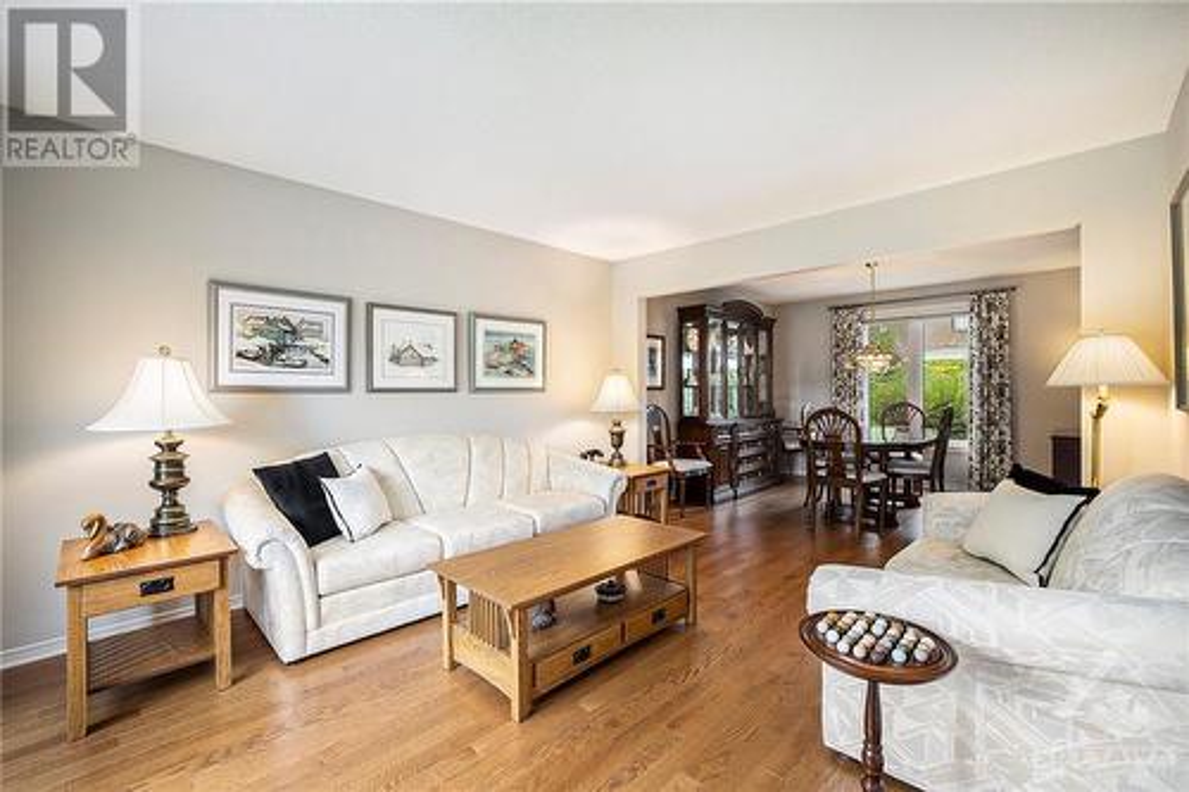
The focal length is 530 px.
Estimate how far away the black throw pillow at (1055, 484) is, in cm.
233.4
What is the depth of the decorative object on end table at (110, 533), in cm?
210.9
